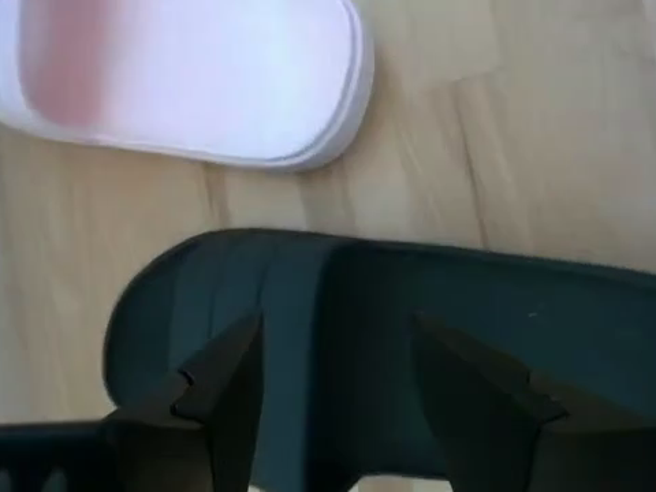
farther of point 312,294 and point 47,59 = Point 47,59.
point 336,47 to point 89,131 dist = 0.12m.
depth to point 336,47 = 0.16m.
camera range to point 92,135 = 0.20m.
